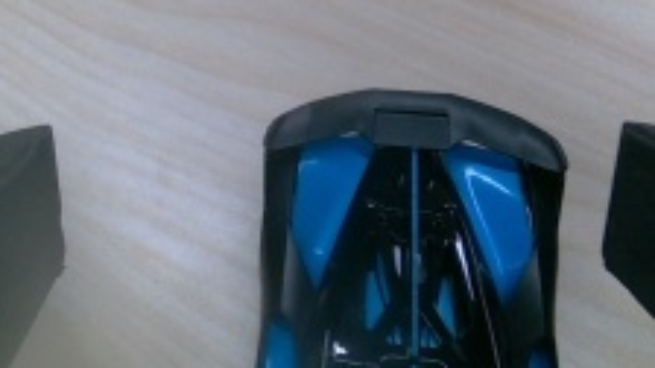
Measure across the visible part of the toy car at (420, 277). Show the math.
Real span: about 6.2 cm
Edge pixels: (263, 276), (552, 279)
Span in pixels = sqrt((552 - 263)^2 + (279 - 276)^2) = 289 px
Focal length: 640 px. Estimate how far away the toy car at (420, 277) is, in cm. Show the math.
Depth = focal length * real span / span in pixels = 640 * 6.2 / 289 = 13.7 cm
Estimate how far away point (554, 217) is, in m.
0.141
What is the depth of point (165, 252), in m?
0.169
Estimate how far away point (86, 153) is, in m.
0.183
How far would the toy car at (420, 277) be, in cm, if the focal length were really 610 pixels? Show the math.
Depth = focal length * real span / span in pixels = 610 * 6.2 / 289 = 13.1 cm
